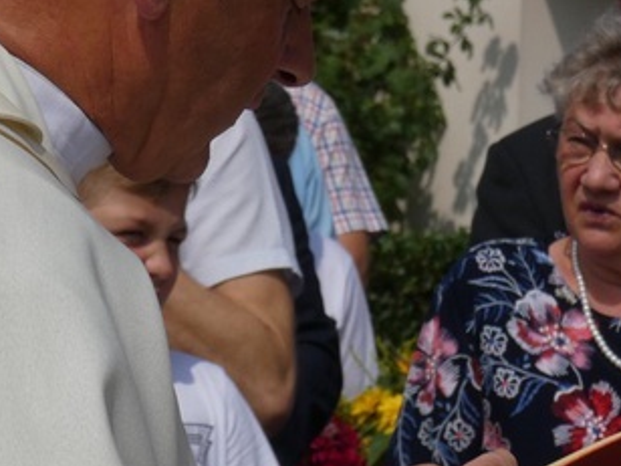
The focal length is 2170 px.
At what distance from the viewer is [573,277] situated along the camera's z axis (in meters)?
4.11

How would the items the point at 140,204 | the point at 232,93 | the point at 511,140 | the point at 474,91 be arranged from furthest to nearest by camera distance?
the point at 474,91
the point at 511,140
the point at 140,204
the point at 232,93

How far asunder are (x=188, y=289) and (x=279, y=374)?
28 centimetres

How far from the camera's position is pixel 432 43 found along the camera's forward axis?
11.2 meters

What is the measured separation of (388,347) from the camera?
21.0ft

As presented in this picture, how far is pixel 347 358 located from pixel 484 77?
19.7 ft

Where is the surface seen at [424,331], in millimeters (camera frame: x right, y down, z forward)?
(211, 183, 4067)

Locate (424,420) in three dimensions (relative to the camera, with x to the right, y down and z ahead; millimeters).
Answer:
(208, 343, 4014)

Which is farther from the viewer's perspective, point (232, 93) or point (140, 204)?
point (140, 204)

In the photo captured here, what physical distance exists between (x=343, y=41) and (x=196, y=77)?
921 cm

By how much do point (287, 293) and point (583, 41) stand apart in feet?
2.57

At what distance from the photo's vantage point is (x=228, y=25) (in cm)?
212

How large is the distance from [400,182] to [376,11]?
3.09ft

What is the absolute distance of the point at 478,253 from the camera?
4.09m

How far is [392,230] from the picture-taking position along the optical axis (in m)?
10.9

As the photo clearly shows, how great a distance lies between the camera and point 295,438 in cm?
450

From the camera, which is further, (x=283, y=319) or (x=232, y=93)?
(x=283, y=319)

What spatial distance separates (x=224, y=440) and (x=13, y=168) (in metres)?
2.02

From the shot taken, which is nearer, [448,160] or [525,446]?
[525,446]

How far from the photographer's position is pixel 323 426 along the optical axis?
185 inches

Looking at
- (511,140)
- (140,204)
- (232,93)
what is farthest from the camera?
(511,140)

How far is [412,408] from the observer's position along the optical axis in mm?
4053

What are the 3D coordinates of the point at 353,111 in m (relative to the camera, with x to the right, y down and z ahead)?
(0.22, -0.62, 11.21)
